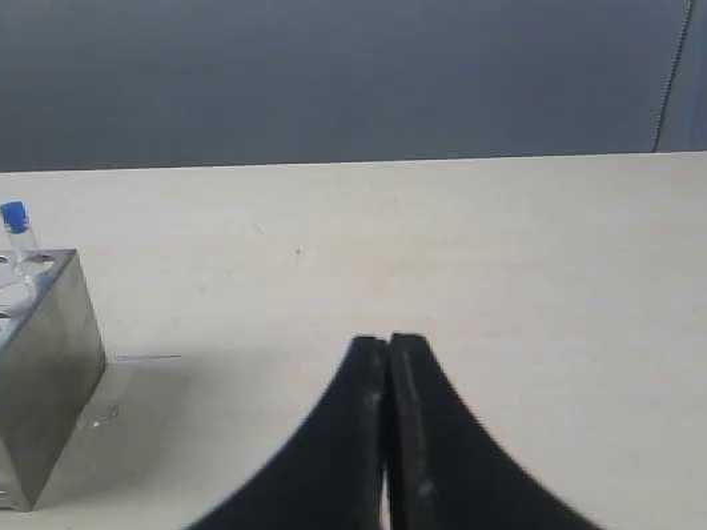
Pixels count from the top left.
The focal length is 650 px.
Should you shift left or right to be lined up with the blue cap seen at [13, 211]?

Left, no doubt.

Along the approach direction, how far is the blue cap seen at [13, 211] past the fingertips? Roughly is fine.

About 24 cm, forward only.

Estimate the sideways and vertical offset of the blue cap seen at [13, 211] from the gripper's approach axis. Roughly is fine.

It's 20 cm left and 6 cm down.

